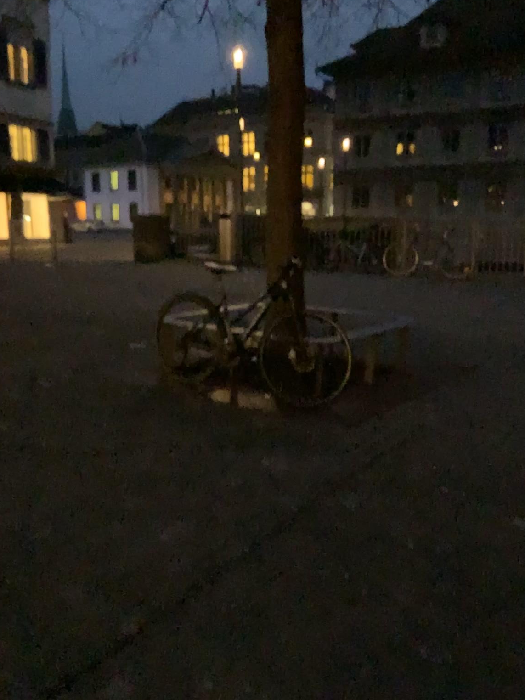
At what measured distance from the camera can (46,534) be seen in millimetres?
2964

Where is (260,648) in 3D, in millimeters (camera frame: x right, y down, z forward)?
(-7, 915, 2227)

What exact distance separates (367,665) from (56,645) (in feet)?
3.07

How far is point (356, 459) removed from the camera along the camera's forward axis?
13.3 feet

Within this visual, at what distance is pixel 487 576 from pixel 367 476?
43.7 inches

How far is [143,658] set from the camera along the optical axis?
2.15 m

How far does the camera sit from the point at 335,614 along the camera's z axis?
95.8 inches

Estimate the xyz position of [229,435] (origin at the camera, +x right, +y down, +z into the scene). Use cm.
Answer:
(-20, 51, 438)

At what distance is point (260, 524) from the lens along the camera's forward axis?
10.3 feet

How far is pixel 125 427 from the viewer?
14.5 feet

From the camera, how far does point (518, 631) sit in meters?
2.35

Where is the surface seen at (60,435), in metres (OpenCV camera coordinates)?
(-1.17, 0.50, 4.26)

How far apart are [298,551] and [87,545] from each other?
83 cm

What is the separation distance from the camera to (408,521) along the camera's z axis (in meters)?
3.23

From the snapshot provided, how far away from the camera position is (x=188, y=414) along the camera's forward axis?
4.77 metres
